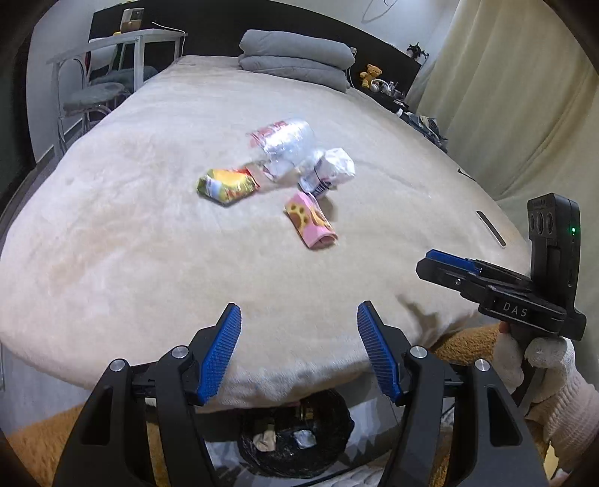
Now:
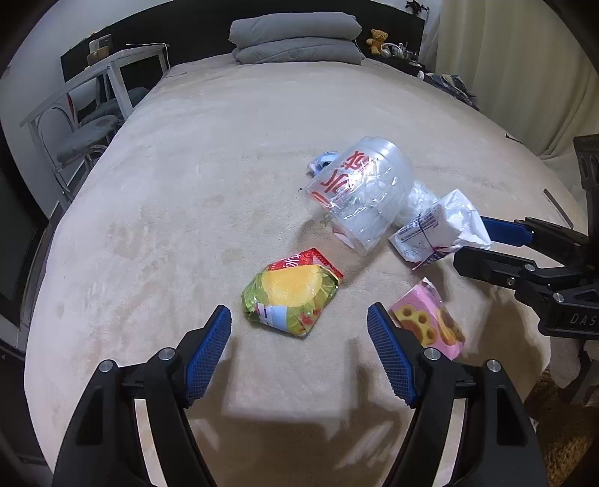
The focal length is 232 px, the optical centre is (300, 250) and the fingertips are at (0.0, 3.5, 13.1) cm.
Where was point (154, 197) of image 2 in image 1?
[160, 133]
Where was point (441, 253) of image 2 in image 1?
[325, 183]
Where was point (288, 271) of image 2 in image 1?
[227, 172]
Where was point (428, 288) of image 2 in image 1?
[310, 197]
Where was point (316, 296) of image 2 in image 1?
[240, 186]
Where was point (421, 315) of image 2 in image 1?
[301, 207]
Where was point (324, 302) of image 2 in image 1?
[243, 192]
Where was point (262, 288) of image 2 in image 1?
[212, 173]
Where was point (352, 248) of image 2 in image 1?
[271, 179]
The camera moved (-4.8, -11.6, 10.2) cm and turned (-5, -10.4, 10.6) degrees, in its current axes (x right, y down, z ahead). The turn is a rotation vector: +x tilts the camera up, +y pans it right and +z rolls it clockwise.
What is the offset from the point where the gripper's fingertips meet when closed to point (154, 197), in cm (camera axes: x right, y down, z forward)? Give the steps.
Match in image 1: (160, 133)
Lens distortion: too large to triangulate
Depth ≈ 20.8 cm
Right of the camera ≈ -15.8 cm
Down from the camera ≈ -5.7 cm
From the fingertips = (right, down, depth) - fingertips = (-15.8, -5.7, 20.8) - (0.0, 3.5, 13.1) = (-15.8, -9.2, 7.7) cm
If I closed now, would that point be between the fingertips? no
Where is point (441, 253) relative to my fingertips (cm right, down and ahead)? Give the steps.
Match in image 1: (325, 183)
Lens distortion: large, but it mostly cancels out here
Corrected for the turn = (325, 183) rotated by (5, 10.4, -10.6) degrees = (354, 150)
Disparity in y = 150 - 253 = -103 px
Pixels from centre = 150 - 250 = -100 px
Depth = (focal length × move down - pixels from centre × move ahead) / disparity = (232 × (-11.6) - (-100) × 10.2) / (-103) = (-2691.2 - (-1020)) / (-103) = -1671.2 / (-103) = 16.2 cm
Right of the camera ≈ 11.3 cm
Down from the camera ≈ 0.2 cm
From the fingertips = (right, down, depth) - fingertips = (11.3, 0.2, 16.2) - (0.0, 3.5, 13.1) = (11.3, -3.3, 3.1) cm
If I closed now, would that point be between the fingertips? no
